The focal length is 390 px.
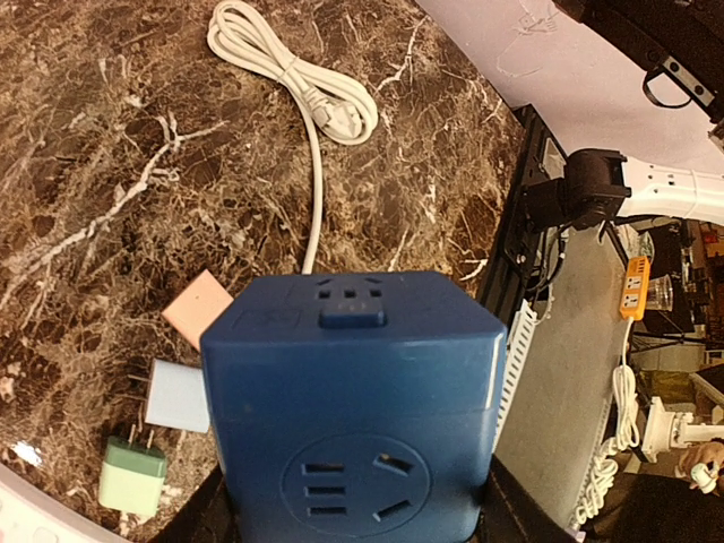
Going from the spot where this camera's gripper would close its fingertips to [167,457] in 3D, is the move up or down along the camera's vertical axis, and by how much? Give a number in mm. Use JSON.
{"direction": "down", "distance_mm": 76}

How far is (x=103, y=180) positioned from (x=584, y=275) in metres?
0.69

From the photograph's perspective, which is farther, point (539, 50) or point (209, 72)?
point (539, 50)

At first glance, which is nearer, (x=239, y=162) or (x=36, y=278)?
(x=36, y=278)

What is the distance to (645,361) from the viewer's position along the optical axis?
118.76 inches

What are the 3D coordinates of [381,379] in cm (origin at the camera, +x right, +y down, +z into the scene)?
(0.5, 1.9, 6.8)

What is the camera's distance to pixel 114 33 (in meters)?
0.23

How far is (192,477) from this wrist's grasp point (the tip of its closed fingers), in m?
0.21

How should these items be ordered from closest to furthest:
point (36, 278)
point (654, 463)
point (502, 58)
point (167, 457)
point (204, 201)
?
point (36, 278), point (167, 457), point (204, 201), point (502, 58), point (654, 463)

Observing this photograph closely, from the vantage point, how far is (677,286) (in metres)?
2.55

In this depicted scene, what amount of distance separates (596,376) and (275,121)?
2.210 feet

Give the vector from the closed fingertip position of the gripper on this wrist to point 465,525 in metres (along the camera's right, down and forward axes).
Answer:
(0.025, 0.007, -0.015)

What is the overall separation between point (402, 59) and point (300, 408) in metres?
0.45

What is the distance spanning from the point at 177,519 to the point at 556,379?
22.55 inches

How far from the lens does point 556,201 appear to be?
0.44 m

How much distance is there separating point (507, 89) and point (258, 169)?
0.50m

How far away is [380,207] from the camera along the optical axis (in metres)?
0.36

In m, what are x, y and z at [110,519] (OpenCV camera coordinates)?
(-0.170, 0.174, 0.198)

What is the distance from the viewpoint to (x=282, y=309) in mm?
83

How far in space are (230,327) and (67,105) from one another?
0.27 metres

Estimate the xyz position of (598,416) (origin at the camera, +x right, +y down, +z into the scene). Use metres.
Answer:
(0.470, 0.274, 0.604)

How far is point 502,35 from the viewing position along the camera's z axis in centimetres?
49.6

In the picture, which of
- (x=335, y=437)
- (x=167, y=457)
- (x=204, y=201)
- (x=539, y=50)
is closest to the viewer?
(x=335, y=437)

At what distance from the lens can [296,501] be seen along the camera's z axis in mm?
73

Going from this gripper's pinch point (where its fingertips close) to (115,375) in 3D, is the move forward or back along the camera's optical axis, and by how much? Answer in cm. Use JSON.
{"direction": "forward", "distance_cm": 12.8}

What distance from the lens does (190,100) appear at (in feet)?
0.89

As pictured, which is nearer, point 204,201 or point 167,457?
point 167,457
